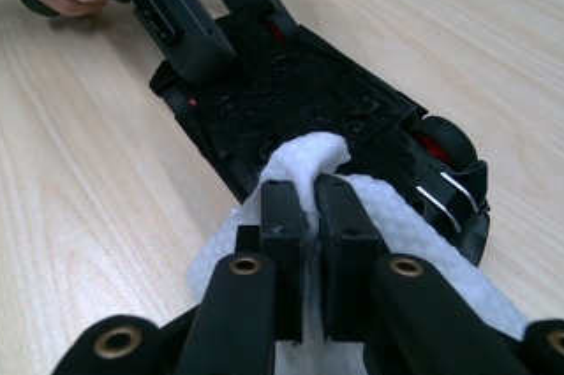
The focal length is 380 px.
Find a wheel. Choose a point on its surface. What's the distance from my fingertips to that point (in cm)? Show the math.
Where the fingertips would meet: at (293, 205), depth: about 11.2 cm
Wheel: at (443, 141), depth: about 10.0 cm
Ahead = object depth - fingertip depth = 10.0 - 11.2 = -1.2 cm
Right of the fingertips: about 3.8 cm
Down from the fingertips: about -1.8 cm
Straight-line distance = sqrt(ahead^2 + right^2 + down^2) = sqrt((-1.2)^2 + 3.8^2 + (-1.8)^2) = 4.4 cm
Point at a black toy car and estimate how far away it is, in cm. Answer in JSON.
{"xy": [305, 97], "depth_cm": 14.1}
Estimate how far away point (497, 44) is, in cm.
20.4
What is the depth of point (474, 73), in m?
0.19
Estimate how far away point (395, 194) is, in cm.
9.4
